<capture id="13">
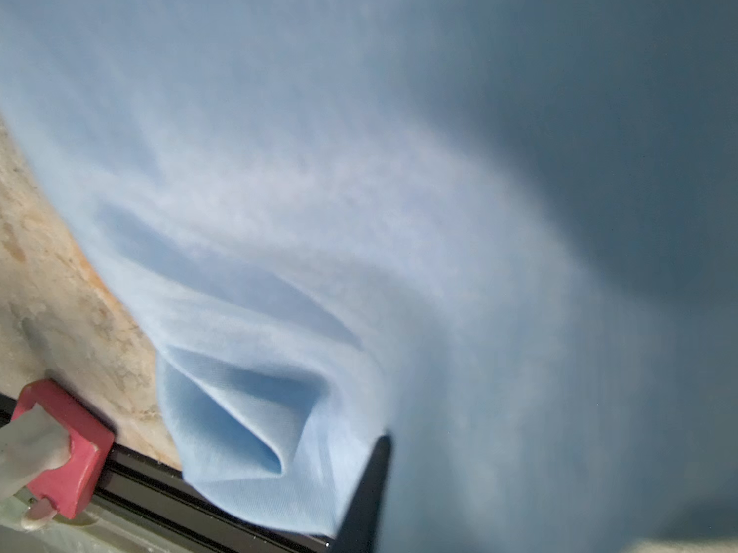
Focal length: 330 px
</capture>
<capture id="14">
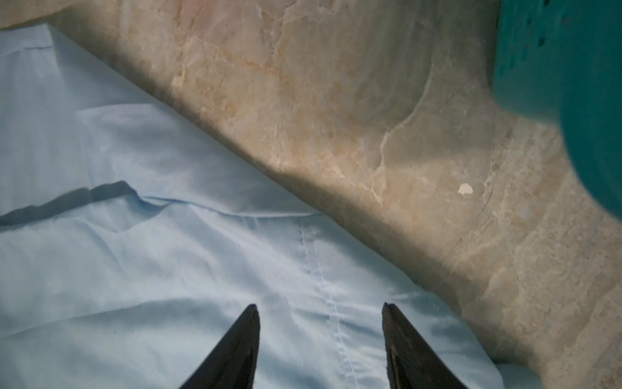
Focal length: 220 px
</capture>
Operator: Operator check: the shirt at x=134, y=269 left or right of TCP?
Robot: The answer is left.
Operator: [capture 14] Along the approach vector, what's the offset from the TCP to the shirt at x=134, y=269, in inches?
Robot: Roughly 3.3 in ahead of the tips.
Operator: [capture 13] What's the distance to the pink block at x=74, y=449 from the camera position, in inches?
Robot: Close to 6.5 in.
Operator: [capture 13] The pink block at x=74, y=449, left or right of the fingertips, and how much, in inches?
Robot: 6.5 in to the left, more or less.
